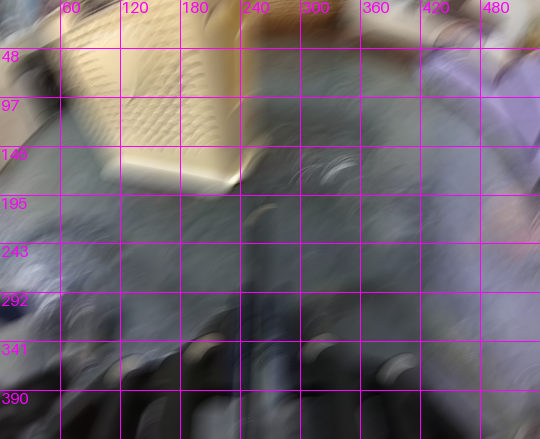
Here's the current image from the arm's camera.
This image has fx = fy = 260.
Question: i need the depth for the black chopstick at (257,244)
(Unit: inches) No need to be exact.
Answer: 6 inches.

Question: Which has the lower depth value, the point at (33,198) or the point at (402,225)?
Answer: The point at (402,225).

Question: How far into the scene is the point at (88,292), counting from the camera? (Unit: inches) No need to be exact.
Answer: 4 inches.

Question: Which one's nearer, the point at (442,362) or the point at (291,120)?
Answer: The point at (442,362).

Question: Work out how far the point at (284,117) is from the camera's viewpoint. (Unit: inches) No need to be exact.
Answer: 10 inches.

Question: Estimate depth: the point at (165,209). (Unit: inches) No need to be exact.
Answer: 7 inches.

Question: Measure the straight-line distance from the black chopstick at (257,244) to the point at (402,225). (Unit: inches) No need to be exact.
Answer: 4 inches.

